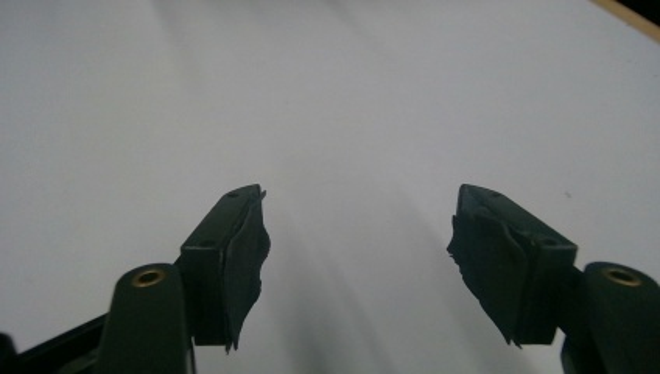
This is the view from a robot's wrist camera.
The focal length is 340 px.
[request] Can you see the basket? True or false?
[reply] False.
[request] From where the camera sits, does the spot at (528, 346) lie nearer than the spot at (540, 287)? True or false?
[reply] False.
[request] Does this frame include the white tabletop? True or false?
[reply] True.
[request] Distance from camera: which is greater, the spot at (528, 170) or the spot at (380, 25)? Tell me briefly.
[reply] The more distant is the spot at (380, 25).
